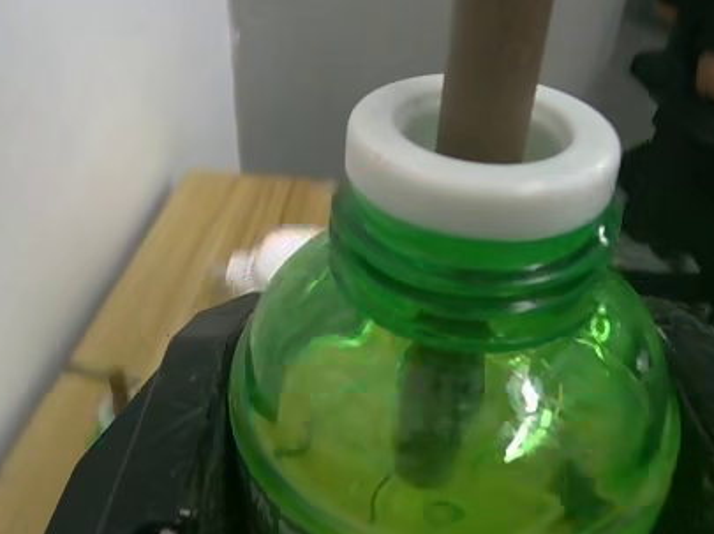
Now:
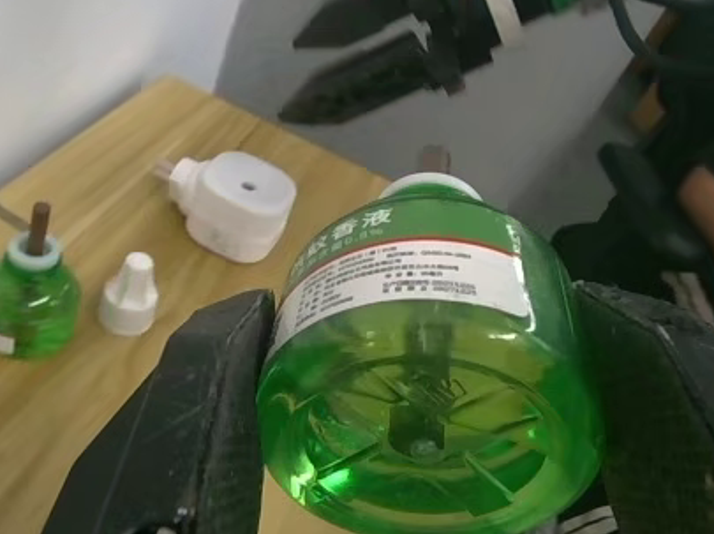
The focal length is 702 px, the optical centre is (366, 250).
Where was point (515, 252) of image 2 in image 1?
moved
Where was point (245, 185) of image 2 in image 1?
hidden
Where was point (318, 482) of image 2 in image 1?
moved
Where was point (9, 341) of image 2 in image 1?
hidden
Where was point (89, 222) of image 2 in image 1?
hidden
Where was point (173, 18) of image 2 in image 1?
[177, 114]
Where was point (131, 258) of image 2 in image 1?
hidden
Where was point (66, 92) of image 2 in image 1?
[104, 229]
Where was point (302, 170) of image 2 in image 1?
hidden
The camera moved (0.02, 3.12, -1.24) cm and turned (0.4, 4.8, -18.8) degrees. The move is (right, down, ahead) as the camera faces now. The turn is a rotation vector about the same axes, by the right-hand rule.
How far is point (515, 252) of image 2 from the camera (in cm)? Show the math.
In image 1: it moved, so can't triangulate
Depth ≈ 8.9 cm
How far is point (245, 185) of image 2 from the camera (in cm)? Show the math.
In image 1: hidden, so can't triangulate
Depth ≈ 42.8 cm
